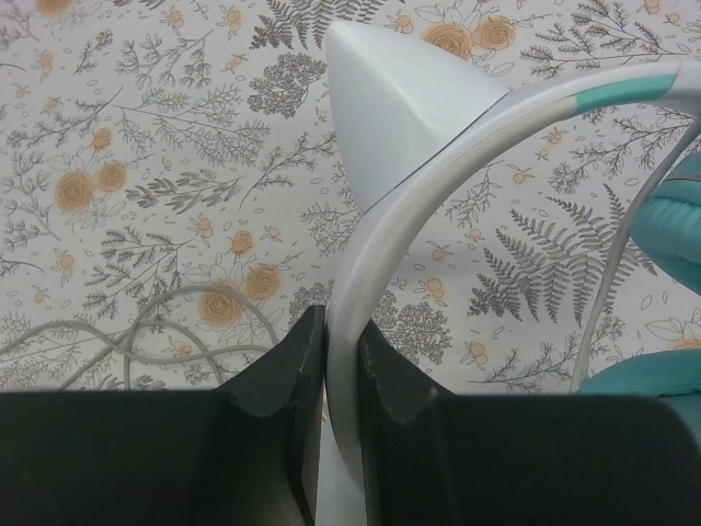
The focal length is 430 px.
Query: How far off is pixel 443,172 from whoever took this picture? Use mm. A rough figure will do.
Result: 103 millimetres
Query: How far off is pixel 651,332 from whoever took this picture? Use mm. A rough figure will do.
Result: 315 millimetres
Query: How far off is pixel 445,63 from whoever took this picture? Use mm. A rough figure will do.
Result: 110 millimetres
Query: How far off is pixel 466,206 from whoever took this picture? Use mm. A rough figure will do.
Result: 344 millimetres
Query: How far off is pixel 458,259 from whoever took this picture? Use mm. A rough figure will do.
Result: 341 millimetres
